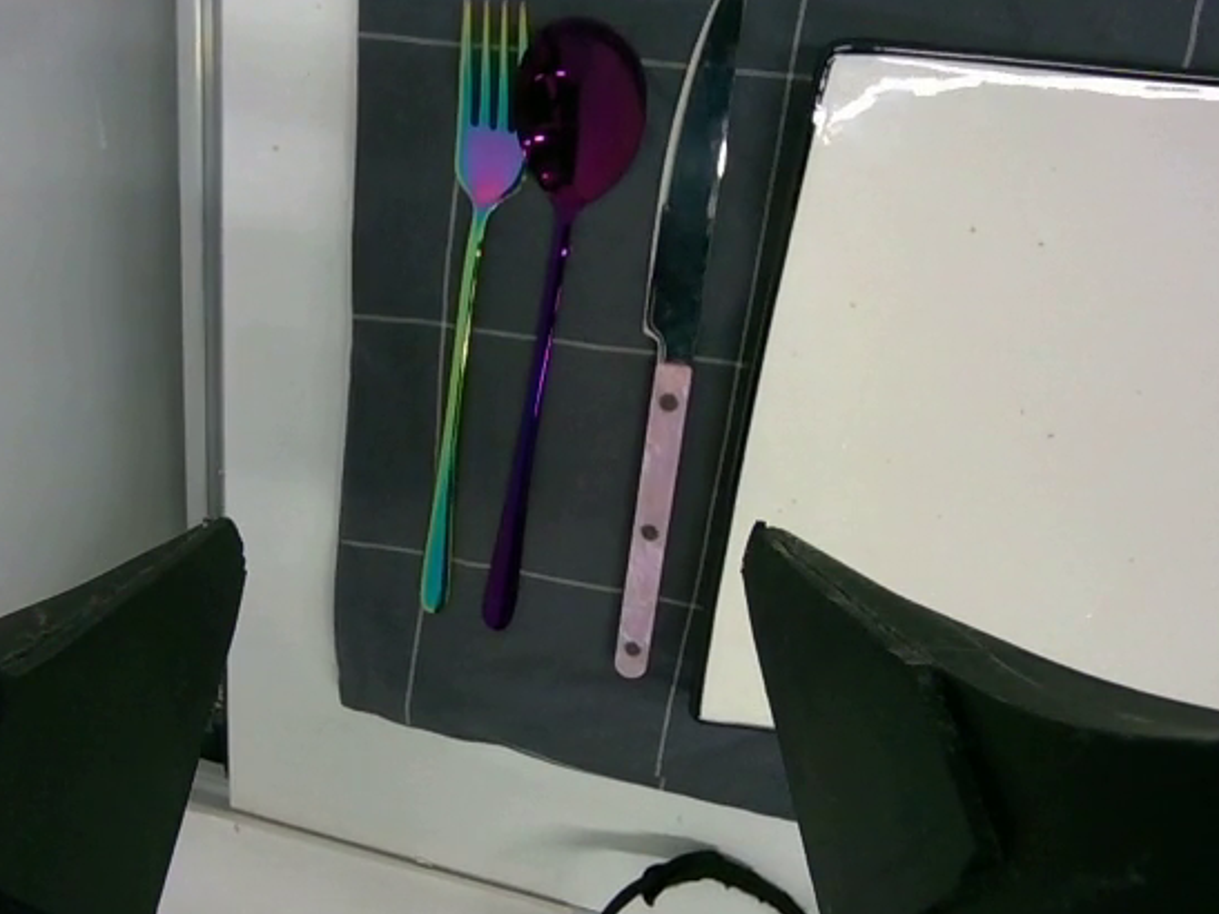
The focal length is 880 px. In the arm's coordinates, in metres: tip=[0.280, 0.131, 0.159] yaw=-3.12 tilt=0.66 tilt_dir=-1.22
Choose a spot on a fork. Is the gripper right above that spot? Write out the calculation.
Fork: pixel (489, 150)
Spot straight below the gripper: (620, 382)
Offset right in the image ~ -0.042 m
Offset up in the image ~ 0.074 m
Image right, in the arm's axes = (cos(yaw), sin(yaw)) = (cos(-3.12), sin(-3.12)) = (-1.000, -0.022)
Image up, in the arm's axes = (-sin(yaw), cos(yaw)) = (0.022, -1.000)
Move = offset right * image right + offset up * image up = -0.042 * (-1.000, -0.022) + 0.074 * (0.022, -1.000) = (0.044, -0.073) m
New position = tip + move = (0.280, 0.131) + (0.044, -0.073) = (0.324, 0.058) m
Length of the move = sqrt(0.044**2 + (-0.073)**2) = 0.085 m
Lined up (within 0.02 m)? 0.085 >= 0.02, so no
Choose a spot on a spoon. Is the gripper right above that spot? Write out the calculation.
Spoon: pixel (578, 112)
Spot straight below the gripper: (620, 382)
Offset right in the image ~ -0.009 m
Offset up in the image ~ 0.082 m
Image right, in the arm's axes = (cos(yaw), sin(yaw)) = (cos(-3.12), sin(-3.12)) = (-1.000, -0.022)
Image up, in the arm's axes = (-sin(yaw), cos(yaw)) = (0.022, -1.000)
Move = offset right * image right + offset up * image up = -0.009 * (-1.000, -0.022) + 0.082 * (0.022, -1.000) = (0.011, -0.082) m
New position = tip + move = (0.280, 0.131) + (0.011, -0.082) = (0.291, 0.049) m
Length of the move = sqrt(0.011**2 + (-0.082)**2) = 0.083 m
Lined up (within 0.02 m)? 0.083 >= 0.02, so no
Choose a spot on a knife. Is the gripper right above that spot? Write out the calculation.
Knife: pixel (691, 172)
Spot straight below the gripper: (620, 382)
Offset right in the image ~ 0.021 m
Offset up in the image ~ 0.066 m
Image right, in the arm's axes = (cos(yaw), sin(yaw)) = (cos(-3.12), sin(-3.12)) = (-1.000, -0.022)
Image up, in the arm's axes = (-sin(yaw), cos(yaw)) = (0.022, -1.000)
Move = offset right * image right + offset up * image up = 0.021 * (-1.000, -0.022) + 0.066 * (0.022, -1.000) = (-0.020, -0.066) m
New position = tip + move = (0.280, 0.131) + (-0.020, -0.066) = (0.260, 0.065) m
Length of the move = sqrt((-0.020)**2 + (-0.066)**2) = 0.069 m
Lined up (within 0.02 m)? 0.069 >= 0.02, so no
